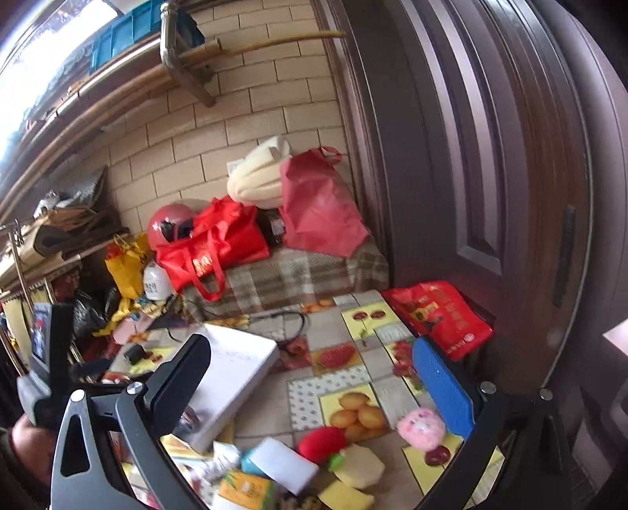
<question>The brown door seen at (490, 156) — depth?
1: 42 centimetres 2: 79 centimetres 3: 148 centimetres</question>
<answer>1: 42 centimetres</answer>
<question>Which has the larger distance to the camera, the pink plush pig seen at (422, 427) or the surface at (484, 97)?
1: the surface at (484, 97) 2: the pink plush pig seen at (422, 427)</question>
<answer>1: the surface at (484, 97)</answer>
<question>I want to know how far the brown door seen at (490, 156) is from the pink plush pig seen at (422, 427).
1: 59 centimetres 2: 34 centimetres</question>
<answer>1: 59 centimetres</answer>
